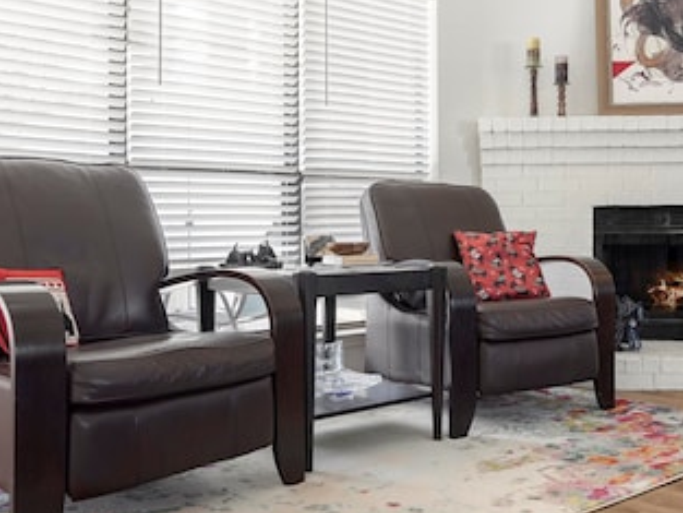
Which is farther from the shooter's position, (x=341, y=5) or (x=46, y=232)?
(x=341, y=5)

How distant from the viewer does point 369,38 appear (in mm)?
4650

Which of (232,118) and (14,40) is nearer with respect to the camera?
(14,40)

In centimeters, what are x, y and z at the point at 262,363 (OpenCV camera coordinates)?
(-22, 31, 250)

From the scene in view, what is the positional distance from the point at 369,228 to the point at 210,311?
93cm

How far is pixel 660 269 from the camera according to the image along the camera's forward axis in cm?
464

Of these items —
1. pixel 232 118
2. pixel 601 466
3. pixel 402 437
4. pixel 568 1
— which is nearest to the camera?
pixel 601 466

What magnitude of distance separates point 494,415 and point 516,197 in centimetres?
164

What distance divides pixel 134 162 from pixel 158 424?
1.84 m

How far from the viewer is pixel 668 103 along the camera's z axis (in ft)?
14.9

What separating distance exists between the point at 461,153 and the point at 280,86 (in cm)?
127

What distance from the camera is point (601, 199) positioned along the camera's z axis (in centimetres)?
459

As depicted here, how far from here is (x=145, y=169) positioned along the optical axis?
3.85m

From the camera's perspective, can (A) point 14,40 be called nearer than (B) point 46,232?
No

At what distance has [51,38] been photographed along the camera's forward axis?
11.7 ft

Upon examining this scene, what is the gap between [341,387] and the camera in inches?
137

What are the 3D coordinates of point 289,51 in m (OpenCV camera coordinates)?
(-0.26, -1.06, 4.34)

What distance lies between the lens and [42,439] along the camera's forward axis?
2.07 metres

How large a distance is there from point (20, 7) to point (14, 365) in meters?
2.00

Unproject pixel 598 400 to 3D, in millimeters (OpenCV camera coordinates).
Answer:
(1118, 625, 3521)

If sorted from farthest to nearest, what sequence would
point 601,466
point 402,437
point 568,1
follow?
point 568,1 > point 402,437 > point 601,466

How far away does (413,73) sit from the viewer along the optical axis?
486 centimetres

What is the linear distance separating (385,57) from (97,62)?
1675 mm
